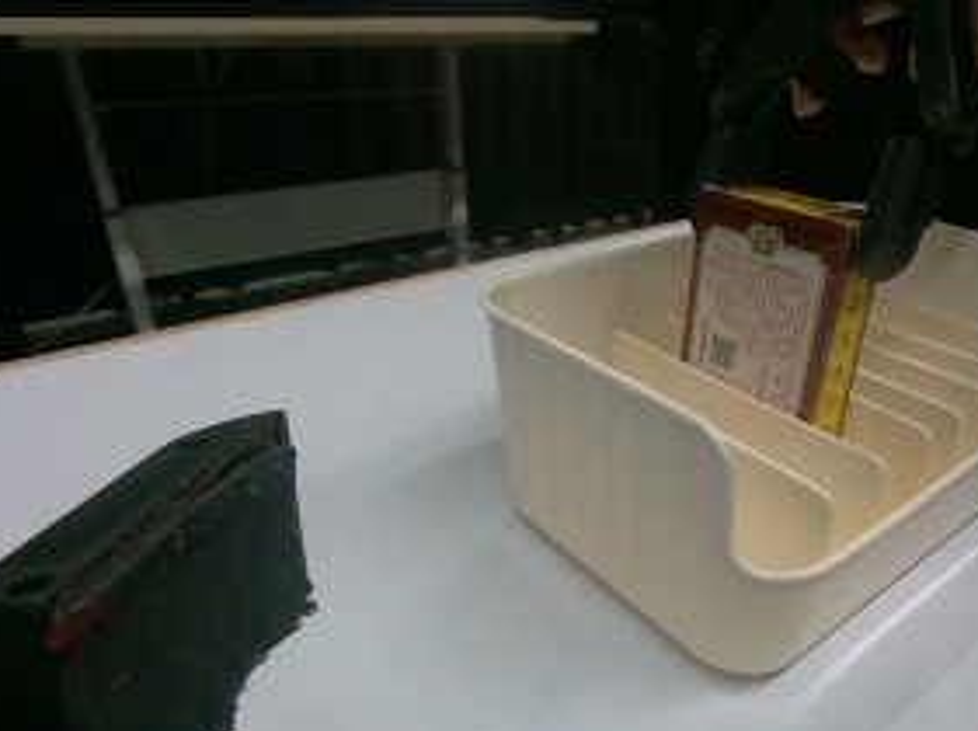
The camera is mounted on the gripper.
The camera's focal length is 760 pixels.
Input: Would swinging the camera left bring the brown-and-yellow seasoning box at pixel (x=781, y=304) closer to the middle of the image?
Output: no
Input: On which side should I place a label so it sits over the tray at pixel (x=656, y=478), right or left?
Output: right
